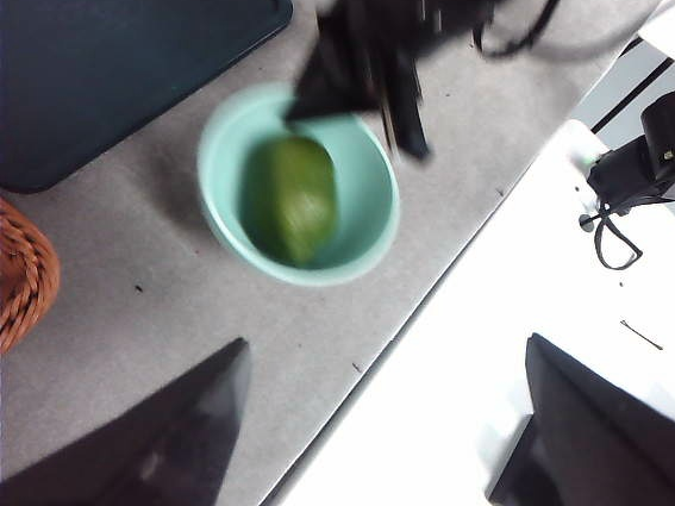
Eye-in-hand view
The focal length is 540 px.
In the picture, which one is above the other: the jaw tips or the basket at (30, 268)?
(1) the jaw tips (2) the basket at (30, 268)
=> (2)
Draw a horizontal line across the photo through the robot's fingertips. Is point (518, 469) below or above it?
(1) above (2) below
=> (2)
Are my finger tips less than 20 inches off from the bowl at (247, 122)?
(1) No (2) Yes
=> (2)
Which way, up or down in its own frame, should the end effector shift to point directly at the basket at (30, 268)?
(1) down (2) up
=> (1)
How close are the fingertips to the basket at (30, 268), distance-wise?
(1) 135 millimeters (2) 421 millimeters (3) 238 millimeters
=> (3)
